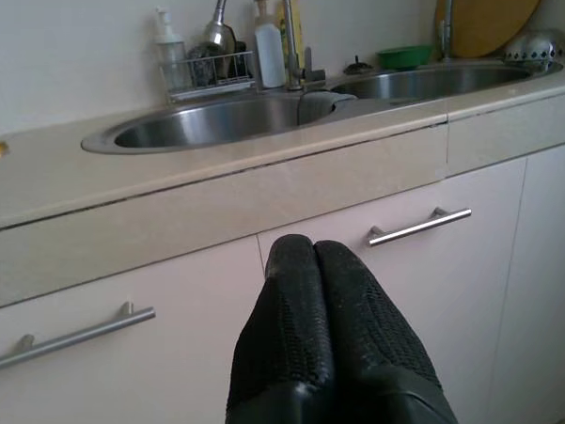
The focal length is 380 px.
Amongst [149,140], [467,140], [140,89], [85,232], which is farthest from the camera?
[140,89]

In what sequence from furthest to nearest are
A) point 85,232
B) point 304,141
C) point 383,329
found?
point 304,141 → point 85,232 → point 383,329

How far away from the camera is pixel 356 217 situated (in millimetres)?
423

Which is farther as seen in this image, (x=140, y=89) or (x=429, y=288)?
(x=140, y=89)

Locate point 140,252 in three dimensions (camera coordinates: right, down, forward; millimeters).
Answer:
(-129, 37, 346)

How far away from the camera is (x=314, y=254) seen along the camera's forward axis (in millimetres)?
86

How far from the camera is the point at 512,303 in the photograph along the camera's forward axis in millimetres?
604

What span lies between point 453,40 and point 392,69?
0.180 meters

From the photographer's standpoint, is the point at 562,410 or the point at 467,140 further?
the point at 562,410

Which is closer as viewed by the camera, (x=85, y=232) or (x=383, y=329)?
(x=383, y=329)

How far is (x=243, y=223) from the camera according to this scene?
0.372 meters

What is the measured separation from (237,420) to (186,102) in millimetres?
782

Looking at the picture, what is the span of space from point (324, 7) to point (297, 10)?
0.091 metres

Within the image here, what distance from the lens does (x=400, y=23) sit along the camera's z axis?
3.126 ft

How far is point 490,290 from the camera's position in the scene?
570mm

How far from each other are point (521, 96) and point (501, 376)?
1.657 ft

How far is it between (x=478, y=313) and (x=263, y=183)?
429 millimetres

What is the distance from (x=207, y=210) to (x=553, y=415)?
37.85 inches

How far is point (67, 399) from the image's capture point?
37.7 centimetres

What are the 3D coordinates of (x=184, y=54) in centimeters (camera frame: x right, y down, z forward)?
(-19.9, -32.1, 77.4)

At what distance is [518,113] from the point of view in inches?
17.97

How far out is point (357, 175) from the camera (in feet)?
1.305

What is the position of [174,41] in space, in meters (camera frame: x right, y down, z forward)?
(-0.211, -0.332, 0.743)
